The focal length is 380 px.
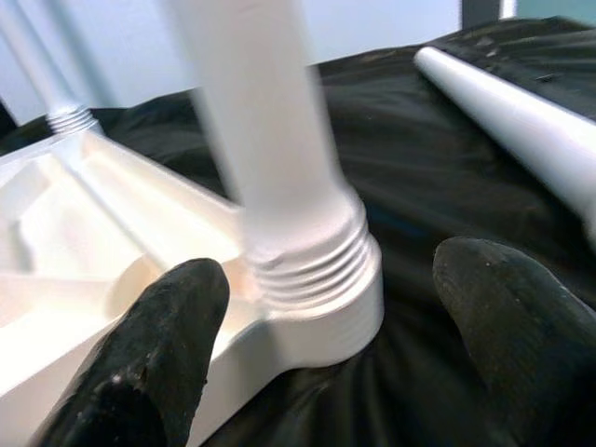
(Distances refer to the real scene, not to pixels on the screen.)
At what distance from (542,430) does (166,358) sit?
6.4 centimetres

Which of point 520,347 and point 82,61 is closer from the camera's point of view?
point 520,347

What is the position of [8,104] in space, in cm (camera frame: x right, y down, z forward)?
(-42.9, -17.0, 55.4)

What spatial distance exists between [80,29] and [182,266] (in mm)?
579

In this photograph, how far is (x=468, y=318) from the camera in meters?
0.082

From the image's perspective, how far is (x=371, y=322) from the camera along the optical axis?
140mm

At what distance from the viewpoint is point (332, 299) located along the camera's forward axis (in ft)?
0.423

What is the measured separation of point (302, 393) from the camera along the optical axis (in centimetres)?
13.2

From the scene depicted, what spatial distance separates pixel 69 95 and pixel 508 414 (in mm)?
653

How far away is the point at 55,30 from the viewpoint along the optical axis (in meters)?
0.519

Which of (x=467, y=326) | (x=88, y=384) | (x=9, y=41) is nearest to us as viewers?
(x=88, y=384)

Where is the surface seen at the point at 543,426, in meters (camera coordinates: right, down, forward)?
(0.041, 0.035, 0.063)

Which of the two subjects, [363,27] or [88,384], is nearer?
[88,384]

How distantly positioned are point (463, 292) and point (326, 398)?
6.8 cm

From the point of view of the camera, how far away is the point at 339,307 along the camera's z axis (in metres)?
0.129

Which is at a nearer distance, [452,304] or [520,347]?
[520,347]

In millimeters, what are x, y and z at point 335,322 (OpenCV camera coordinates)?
(13, 36, 131)

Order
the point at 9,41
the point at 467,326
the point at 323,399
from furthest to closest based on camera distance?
the point at 9,41 → the point at 323,399 → the point at 467,326

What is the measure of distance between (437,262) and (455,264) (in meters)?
0.010

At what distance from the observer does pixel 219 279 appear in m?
0.096

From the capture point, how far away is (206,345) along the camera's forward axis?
80 mm

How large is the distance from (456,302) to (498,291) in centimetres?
1.7

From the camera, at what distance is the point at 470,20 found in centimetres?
54.3
